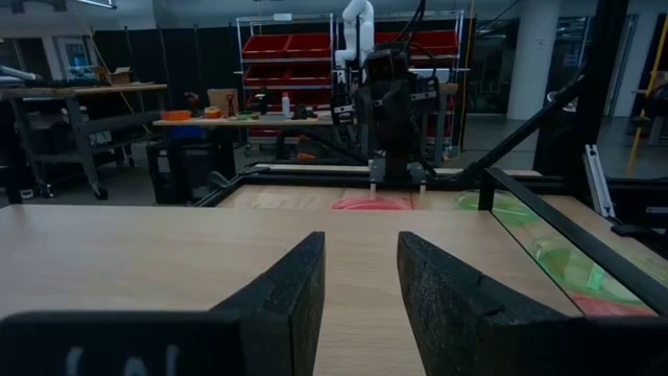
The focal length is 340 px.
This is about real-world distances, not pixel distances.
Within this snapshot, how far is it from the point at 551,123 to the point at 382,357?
2.371ft

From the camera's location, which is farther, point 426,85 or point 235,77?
point 235,77

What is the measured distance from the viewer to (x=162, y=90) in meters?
3.786

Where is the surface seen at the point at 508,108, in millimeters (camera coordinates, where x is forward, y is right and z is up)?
(4422, 2267, 1096)

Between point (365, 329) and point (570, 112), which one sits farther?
point (570, 112)

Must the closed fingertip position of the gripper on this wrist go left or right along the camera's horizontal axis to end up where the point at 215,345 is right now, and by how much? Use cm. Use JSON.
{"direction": "left", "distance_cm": 2.3}

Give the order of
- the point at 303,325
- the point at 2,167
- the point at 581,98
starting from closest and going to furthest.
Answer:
the point at 303,325
the point at 581,98
the point at 2,167

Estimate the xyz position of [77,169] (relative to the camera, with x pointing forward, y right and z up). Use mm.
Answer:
(3616, -2800, 234)

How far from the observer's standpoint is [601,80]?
0.636m

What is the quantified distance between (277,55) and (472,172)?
387.2 centimetres

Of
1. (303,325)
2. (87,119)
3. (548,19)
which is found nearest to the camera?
(303,325)

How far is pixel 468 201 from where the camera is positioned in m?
0.684

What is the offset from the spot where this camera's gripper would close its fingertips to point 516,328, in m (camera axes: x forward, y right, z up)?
(-0.059, 0.017, -0.002)

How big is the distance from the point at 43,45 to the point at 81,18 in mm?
573

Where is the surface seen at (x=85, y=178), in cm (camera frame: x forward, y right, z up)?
(366.6, -275.8, 14.6)

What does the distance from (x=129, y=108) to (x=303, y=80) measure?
6.252 feet

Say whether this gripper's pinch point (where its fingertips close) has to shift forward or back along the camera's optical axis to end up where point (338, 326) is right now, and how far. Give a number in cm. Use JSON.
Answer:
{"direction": "forward", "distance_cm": 23.6}

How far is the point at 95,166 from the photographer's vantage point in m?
3.489

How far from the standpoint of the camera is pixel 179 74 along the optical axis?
13.471ft

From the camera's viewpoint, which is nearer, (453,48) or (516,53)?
(453,48)

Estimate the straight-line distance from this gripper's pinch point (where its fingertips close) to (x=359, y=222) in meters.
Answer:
0.475

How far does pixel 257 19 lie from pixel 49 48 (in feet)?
8.430

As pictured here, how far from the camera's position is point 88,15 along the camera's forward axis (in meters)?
4.144

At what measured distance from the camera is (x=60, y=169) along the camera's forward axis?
11.574ft

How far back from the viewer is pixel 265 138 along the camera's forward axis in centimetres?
360.2

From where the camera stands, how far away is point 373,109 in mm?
578

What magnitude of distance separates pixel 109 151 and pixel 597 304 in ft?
14.364
